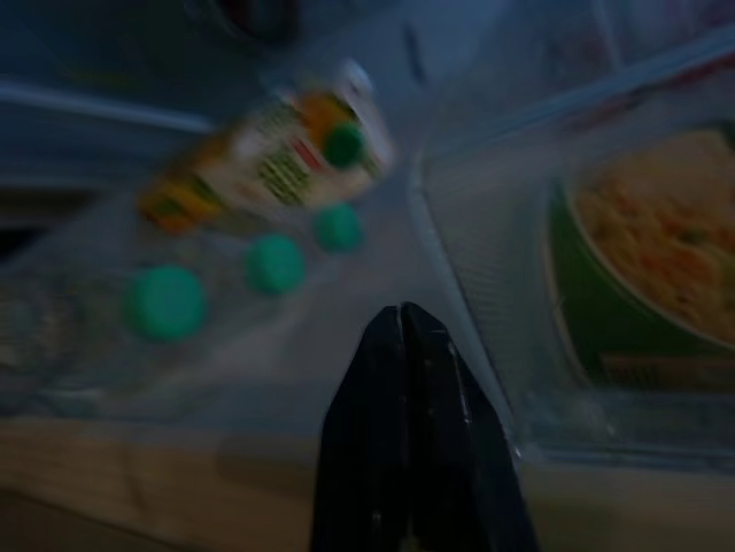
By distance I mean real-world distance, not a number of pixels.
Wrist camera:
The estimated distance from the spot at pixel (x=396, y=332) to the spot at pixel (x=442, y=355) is 11 mm.
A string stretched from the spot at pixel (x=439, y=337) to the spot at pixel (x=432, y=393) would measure 15 mm.
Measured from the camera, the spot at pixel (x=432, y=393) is 73 mm away.
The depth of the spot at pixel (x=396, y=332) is 88 mm.
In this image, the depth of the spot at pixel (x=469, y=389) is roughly 76 mm.
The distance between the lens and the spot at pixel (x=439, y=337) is 86 mm.
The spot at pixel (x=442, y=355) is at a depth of 81 mm.
